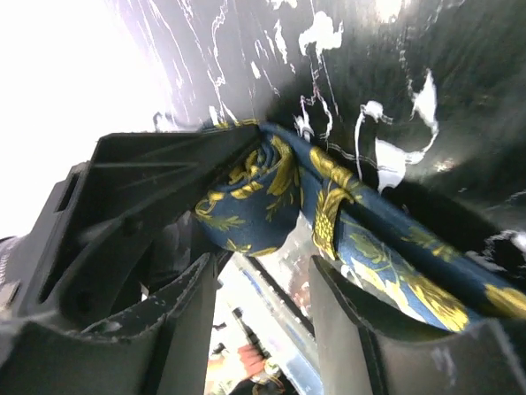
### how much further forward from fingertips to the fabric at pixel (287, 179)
3.5 cm

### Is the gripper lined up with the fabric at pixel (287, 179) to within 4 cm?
Yes

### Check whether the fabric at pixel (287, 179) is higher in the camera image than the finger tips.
Yes

